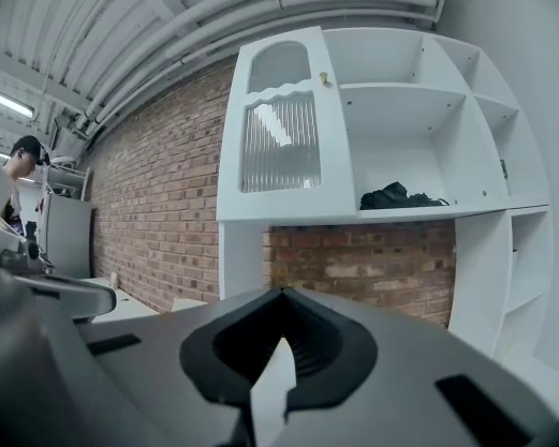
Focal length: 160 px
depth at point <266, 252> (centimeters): 66.6
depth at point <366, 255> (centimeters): 56.1
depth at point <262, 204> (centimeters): 33.1
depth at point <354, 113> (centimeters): 39.0
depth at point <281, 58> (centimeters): 36.0
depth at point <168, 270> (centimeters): 82.2
